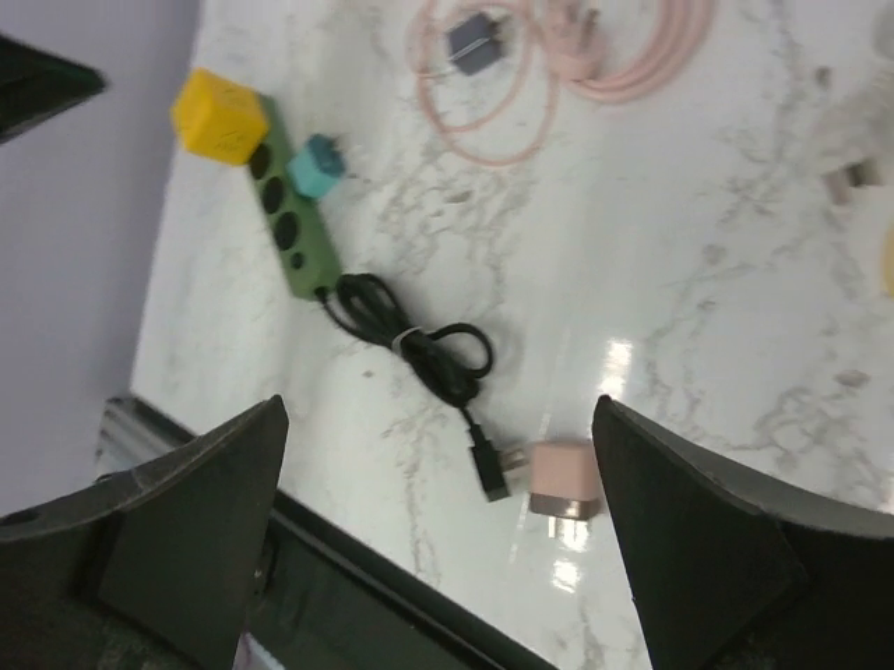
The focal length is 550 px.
1. If the arm must grab whichever item is horizontally nearer the right edge of the image, which does it take, the green power strip or the pink plug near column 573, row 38?
the pink plug
2. If the green power strip were slid sideways to the farther side edge of the photo, which edge would it reach, right or left?
right
3. In the camera image, with column numbers increasing leftward, does the pink plug have a smaller or larger column number than the gripper?
smaller
